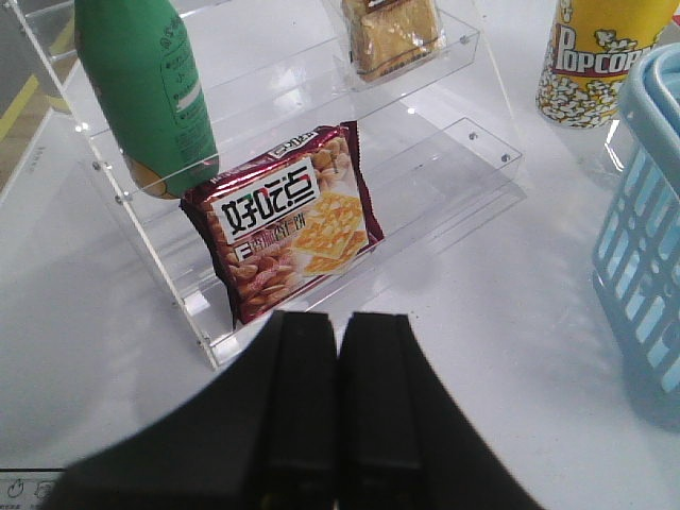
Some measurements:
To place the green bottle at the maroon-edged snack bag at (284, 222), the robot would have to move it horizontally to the right in the image.
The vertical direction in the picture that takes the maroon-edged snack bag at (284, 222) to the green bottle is up.
